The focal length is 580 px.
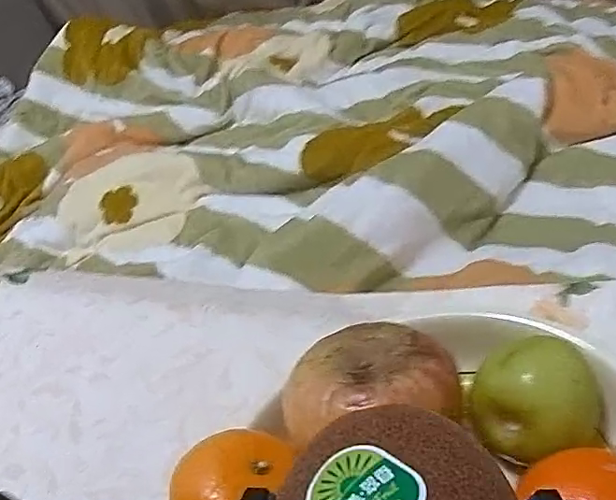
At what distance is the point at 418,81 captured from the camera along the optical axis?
0.856m

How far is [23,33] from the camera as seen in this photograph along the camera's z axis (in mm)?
1545

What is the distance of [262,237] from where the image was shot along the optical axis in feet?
2.323

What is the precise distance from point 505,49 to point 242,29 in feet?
1.780

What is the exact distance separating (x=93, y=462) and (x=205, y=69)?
906 mm

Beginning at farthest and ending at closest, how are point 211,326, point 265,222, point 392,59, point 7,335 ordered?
point 392,59 > point 265,222 > point 7,335 > point 211,326

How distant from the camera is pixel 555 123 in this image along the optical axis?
2.226 ft

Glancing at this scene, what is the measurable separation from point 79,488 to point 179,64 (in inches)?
37.09

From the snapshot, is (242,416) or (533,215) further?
(533,215)

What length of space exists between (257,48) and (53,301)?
0.782 m

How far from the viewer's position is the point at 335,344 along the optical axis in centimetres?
22.8

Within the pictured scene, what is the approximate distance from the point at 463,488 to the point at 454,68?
2.881ft

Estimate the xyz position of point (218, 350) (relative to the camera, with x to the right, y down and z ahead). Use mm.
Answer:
(-54, 59, 338)

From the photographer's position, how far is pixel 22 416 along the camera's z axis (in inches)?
14.13

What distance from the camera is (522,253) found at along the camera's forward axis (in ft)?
1.793

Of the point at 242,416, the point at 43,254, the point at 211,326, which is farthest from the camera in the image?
the point at 43,254

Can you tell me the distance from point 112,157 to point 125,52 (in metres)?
0.302

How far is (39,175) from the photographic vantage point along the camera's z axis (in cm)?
105.5

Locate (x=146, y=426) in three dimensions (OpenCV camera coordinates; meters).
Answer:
(-0.096, 0.098, 0.314)

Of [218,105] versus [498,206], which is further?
[218,105]

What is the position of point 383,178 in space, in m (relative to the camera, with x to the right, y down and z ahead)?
(0.077, -0.075, 0.597)

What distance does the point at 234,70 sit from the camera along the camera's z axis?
1011 mm

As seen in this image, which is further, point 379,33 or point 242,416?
point 379,33
